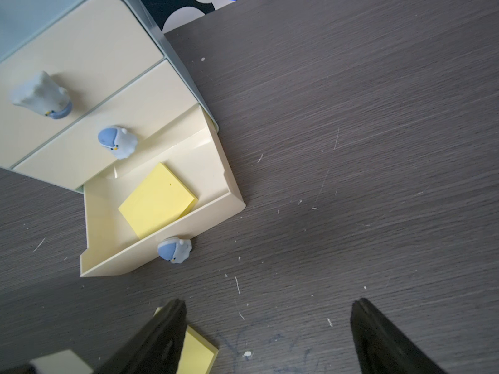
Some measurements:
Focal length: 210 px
Q1. Measure how far the drawer chest at 80,58 is from the gripper's fingertips.
(A) 20.2 centimetres (B) 11.5 centimetres (C) 35.6 centimetres (D) 62.6 centimetres
A1. (A) 20.2 centimetres

